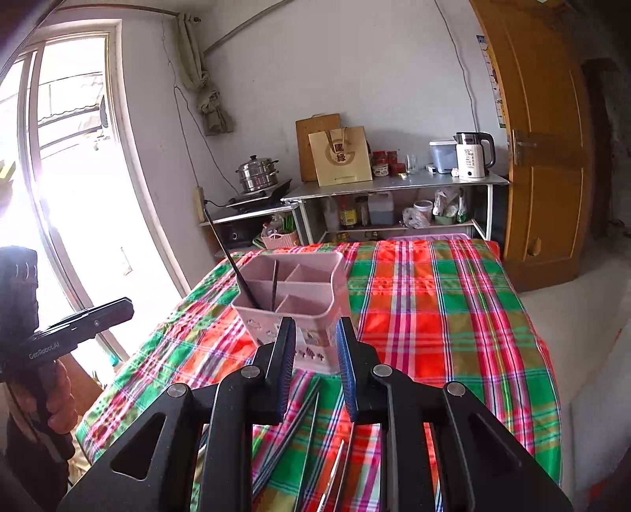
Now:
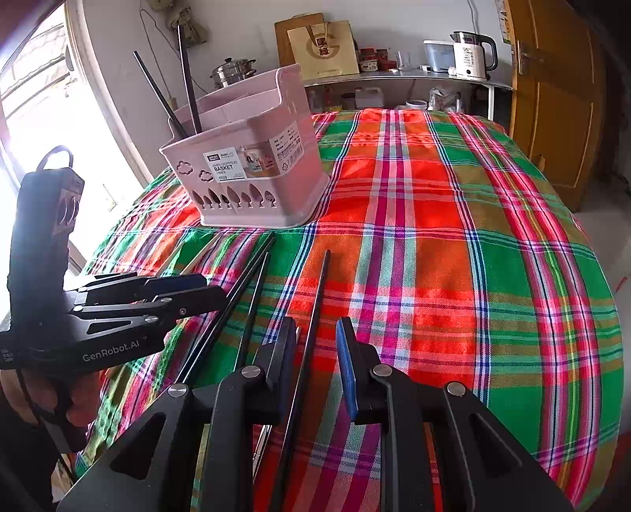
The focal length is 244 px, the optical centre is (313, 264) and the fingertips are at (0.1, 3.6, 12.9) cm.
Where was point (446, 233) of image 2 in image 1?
[433, 380]
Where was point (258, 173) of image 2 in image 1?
[315, 344]
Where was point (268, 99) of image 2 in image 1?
[322, 290]
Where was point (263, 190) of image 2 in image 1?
[316, 352]
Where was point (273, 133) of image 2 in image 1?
[328, 324]
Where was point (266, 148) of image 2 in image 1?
[323, 333]
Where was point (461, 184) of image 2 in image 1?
[450, 335]
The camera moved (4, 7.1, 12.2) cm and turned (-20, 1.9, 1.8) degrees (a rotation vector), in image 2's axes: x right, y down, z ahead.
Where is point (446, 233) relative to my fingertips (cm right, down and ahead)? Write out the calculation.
Match in image 1: (433, 380)
Lens distortion: too large to triangulate
Depth by eye ~ 17.4 cm
Right of the camera ~ 10.7 cm
Down from the camera ~ -2.5 cm
From the fingertips = (right, down, depth) - fingertips = (10.7, -2.5, 17.4) - (0.1, 3.6, 12.9) = (10.6, -6.1, 4.5) cm
Is that point where the fingertips would close? no
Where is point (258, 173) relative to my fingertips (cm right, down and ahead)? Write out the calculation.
Match in image 1: (315, 344)
Lens distortion: too large to triangulate
Depth by eye ~ 19.1 cm
Right of the camera ~ -4.6 cm
Down from the camera ~ -7.7 cm
From the fingertips = (right, down, depth) - fingertips = (-4.6, -7.7, 19.1) - (0.1, 3.6, 12.9) = (-4.7, -11.3, 6.2) cm
Is that point where the fingertips would close? no
